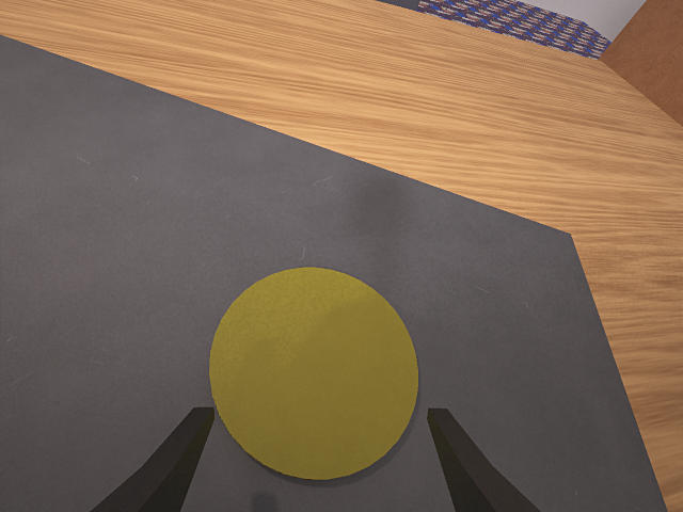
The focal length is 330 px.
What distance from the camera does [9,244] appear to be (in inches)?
6.35

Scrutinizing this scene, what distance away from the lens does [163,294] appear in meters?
0.17

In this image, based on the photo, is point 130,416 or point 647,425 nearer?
point 130,416

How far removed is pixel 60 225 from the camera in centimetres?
17.4

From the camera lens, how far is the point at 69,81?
240 millimetres

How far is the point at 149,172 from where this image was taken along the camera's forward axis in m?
0.21

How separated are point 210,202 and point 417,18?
537 mm

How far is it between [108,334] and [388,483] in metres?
0.14

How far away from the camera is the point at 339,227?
0.23 m

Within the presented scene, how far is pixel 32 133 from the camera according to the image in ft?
0.67

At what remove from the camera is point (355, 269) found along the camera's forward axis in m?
0.21

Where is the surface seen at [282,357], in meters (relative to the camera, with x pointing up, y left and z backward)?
(-0.049, 0.028, -0.160)

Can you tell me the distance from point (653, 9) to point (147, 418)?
38.65 inches

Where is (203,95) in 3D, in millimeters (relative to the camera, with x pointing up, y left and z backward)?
(133, 114, -276)

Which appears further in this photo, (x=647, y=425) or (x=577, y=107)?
(x=577, y=107)

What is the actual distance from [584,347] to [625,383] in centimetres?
3.2

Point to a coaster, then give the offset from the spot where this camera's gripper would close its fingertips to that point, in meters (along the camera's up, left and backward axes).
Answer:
(313, 373), offset (-0.003, 0.007, -0.045)

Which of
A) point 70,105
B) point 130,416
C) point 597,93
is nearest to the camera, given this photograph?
point 130,416
